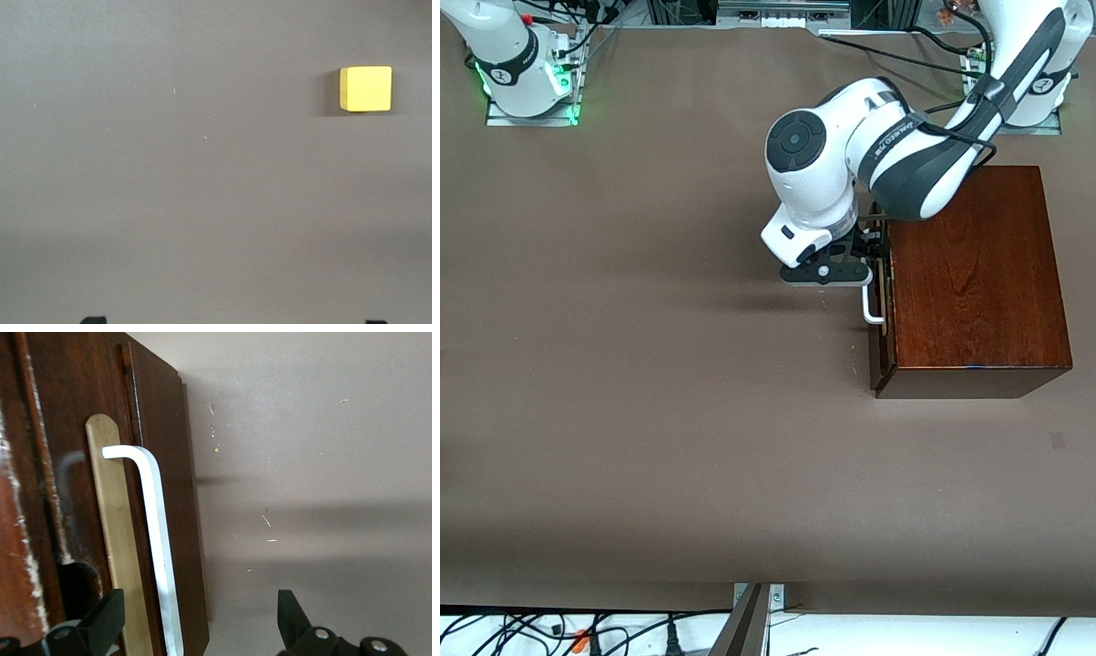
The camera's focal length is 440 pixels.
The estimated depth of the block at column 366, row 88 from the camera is 0.47 m.
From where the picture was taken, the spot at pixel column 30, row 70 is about 0.56 m away.
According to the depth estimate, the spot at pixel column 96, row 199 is 0.59 m from the camera.
